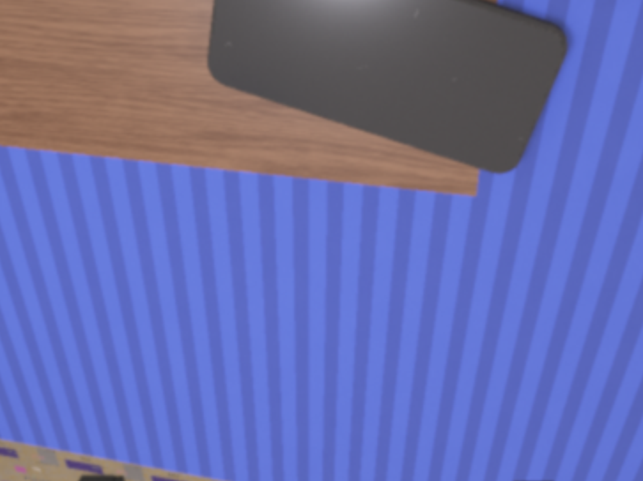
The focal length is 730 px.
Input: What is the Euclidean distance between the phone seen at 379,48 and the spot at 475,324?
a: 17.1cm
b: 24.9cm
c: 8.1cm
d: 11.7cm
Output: a
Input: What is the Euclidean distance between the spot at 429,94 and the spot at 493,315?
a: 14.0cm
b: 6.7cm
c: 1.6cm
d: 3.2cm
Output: a
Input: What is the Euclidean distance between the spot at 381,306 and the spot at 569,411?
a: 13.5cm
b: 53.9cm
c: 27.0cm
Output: a
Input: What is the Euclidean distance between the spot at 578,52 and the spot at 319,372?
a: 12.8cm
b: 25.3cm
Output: b
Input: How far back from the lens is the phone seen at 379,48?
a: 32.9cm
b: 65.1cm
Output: a
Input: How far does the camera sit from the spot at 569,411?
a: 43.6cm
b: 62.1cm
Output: a
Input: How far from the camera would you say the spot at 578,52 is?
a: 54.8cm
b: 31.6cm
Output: b
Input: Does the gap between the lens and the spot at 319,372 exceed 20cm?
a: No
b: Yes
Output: b
